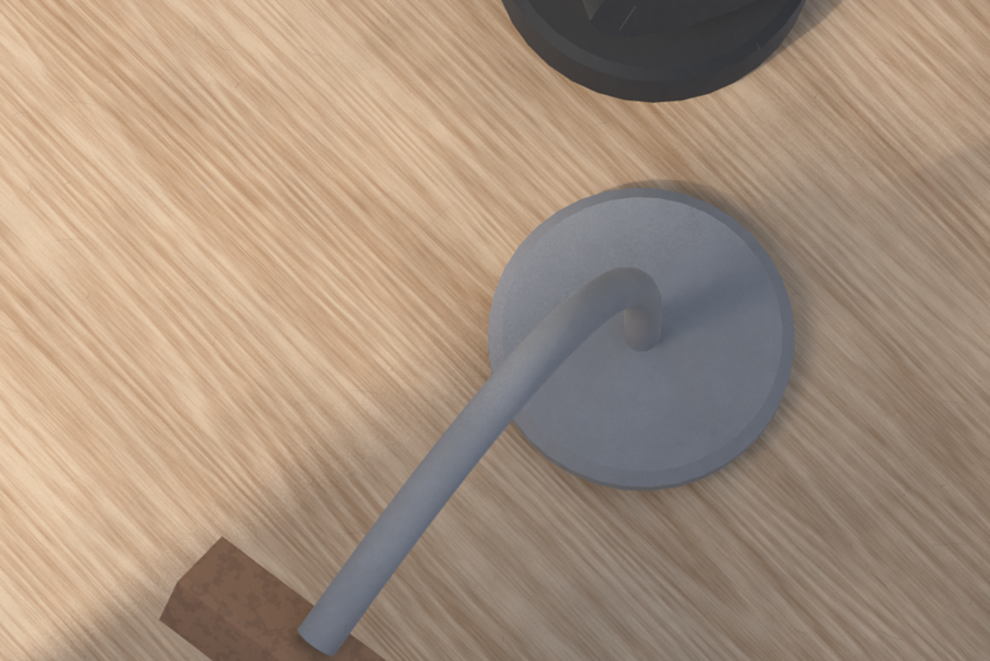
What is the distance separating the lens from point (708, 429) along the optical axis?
1416mm

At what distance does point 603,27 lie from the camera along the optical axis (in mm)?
1367

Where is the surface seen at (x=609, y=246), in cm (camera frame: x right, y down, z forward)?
(4.3, -3.1, 143.2)

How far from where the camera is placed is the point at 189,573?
1.193 meters

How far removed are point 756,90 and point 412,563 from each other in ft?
0.733

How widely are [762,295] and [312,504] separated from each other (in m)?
0.184

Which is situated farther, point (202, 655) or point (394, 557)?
point (202, 655)

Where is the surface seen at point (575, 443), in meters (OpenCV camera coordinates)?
(0.029, 0.042, 1.414)

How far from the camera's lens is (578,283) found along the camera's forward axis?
1428mm

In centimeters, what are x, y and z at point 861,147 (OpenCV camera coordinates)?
(13.9, -6.9, 146.0)

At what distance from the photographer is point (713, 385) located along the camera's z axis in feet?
4.658

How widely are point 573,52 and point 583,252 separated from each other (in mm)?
75

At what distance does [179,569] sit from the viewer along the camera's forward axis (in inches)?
55.95

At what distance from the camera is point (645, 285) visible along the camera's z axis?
1.293 metres

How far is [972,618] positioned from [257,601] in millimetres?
337

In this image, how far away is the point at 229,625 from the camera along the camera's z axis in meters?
1.188

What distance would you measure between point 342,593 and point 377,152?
31.2 centimetres

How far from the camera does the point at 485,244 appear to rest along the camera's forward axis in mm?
1450

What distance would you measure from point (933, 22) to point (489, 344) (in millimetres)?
213

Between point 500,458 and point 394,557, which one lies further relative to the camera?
point 500,458
